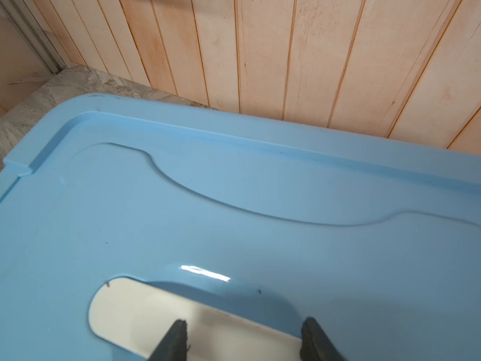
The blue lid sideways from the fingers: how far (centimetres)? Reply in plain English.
It's 8.5 cm right.
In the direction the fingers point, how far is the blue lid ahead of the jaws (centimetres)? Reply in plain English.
Approx. 1.8 cm.
